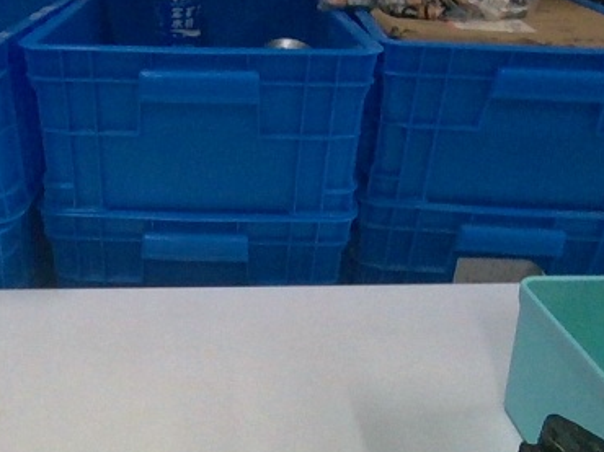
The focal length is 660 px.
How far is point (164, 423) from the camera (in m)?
0.46
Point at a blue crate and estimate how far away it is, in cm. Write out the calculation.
Location: (232, 124)
Opposite edges: (39, 100), (363, 100)
Apparent size = 363 - 39 = 324 px
Physical size ≈ 28.3 cm
Distance = focal length · physical size / apparent size = 660 · 28.3 / 324 = 57.6 cm
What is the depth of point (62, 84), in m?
0.57
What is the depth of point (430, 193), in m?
0.66
